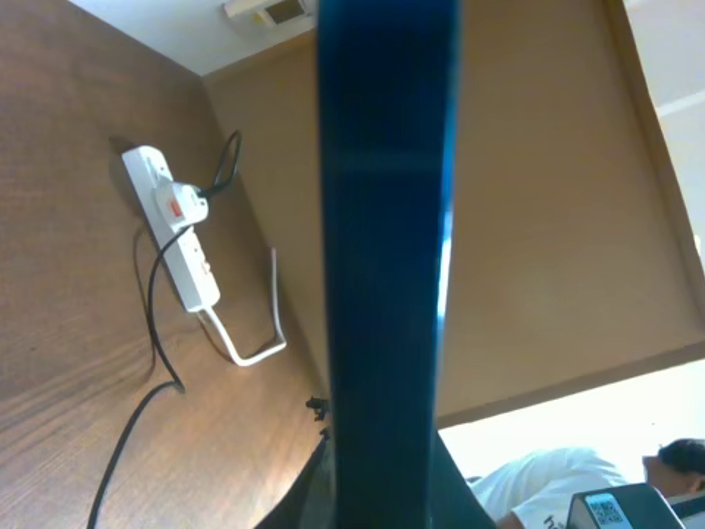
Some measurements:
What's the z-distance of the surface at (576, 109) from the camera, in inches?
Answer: 33.3 inches.
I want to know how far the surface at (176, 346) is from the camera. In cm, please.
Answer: 55.1 centimetres.
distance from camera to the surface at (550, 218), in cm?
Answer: 87.6 centimetres.
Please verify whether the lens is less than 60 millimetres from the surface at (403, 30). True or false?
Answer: True.
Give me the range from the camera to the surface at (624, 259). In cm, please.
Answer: 86.9 centimetres.
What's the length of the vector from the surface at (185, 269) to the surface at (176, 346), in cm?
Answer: 9.3 centimetres.
